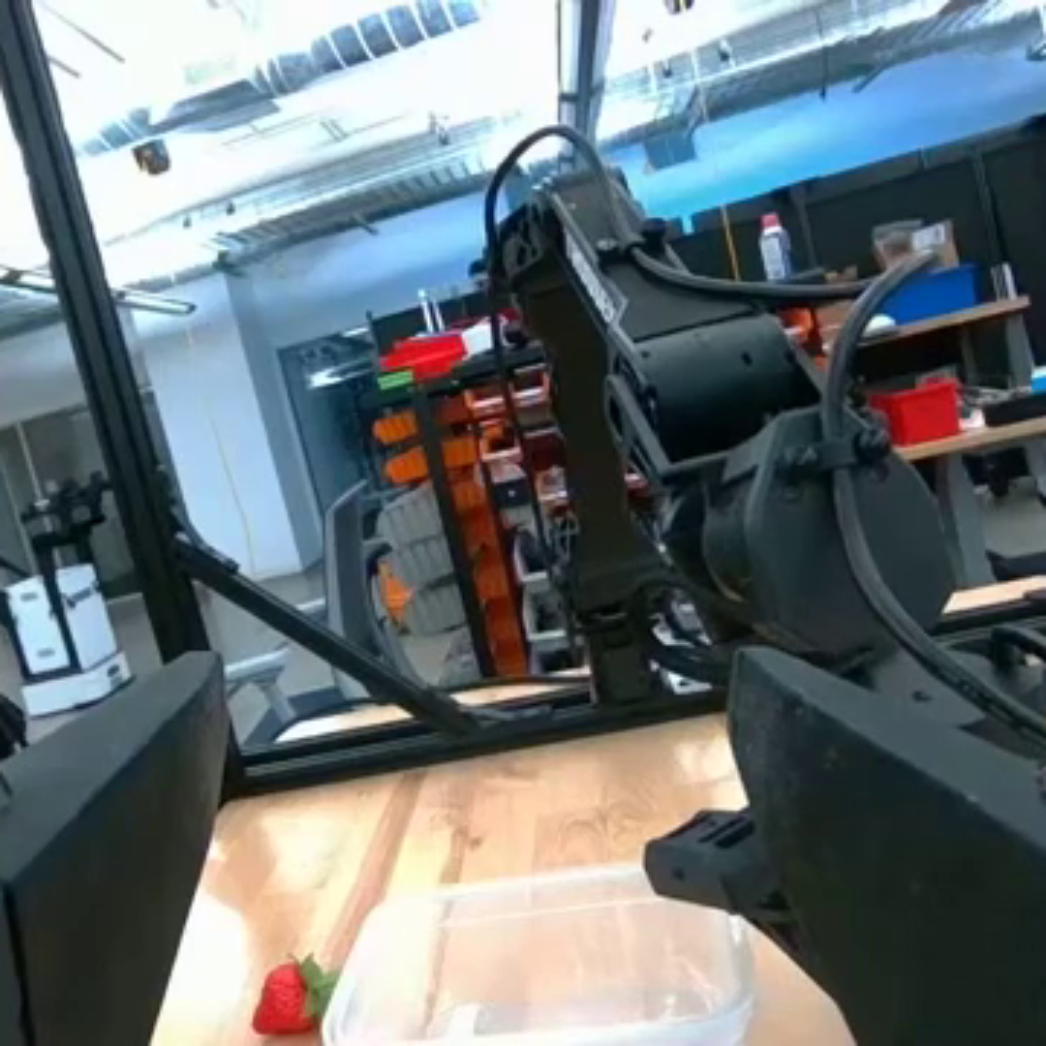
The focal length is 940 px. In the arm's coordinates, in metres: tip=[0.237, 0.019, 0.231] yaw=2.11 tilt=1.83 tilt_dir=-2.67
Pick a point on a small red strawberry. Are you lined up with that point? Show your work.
Small red strawberry: at (294, 1000)
Spot straight below the gripper: below the image
Gap right in the image: about -0.119 m
Gap up in the image: about 0.335 m
Image right, in the arm's axes = (cos(yaw), sin(yaw)) = (cos(2.11), sin(2.11)) = (-0.513, 0.858)
Image up, in the arm's axes = (-sin(yaw), cos(yaw)) = (-0.858, -0.513)
Move = gap right * image right + gap up * image up = -0.119 * (-0.513, 0.858) + 0.335 * (-0.858, -0.513) = (-0.226, -0.274) m
Goal = tip + move = (0.237, 0.019) + (-0.226, -0.274) = (0.011, -0.255) m
Length of the move = sqrt((-0.226)^2 + (-0.274)^2) = 0.355 m
Lined up (within 0.02 m)? 0.355 >= 0.02, so no
